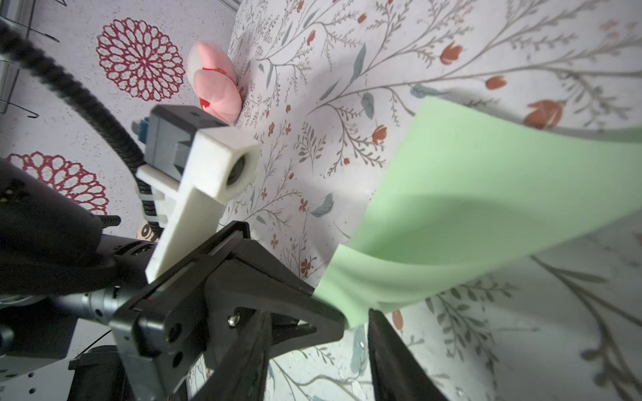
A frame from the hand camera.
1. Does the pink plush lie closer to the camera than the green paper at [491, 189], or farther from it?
Farther.
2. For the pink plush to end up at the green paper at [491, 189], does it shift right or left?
Right.
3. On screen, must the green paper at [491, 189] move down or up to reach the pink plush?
Up.
